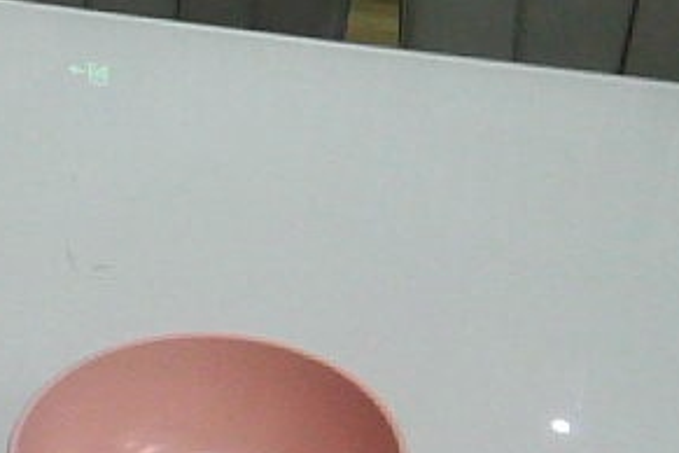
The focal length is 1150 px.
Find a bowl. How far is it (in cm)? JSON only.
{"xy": [204, 428], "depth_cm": 44.2}
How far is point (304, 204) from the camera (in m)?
0.671
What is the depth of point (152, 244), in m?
0.626
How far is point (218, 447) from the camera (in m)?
0.442
